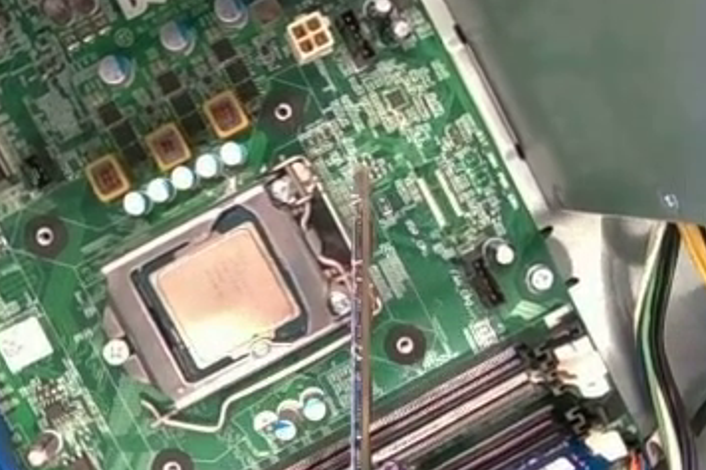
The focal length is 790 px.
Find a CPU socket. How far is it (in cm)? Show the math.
Position in the image: (225, 298)
Endpoints: (133, 352), (343, 232)
Span in the image = √((343 - 133)² + (352 - 232)²) = 242 px
Physical span ≈ 6.7 cm
Distance = focal length × physical span / span in the image = 790 × 6.7 / 242 = 21.9 cm
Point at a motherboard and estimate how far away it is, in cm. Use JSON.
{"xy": [18, 244], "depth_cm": 22.0}
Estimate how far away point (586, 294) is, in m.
0.240
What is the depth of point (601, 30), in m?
0.153
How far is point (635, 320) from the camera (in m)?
0.227
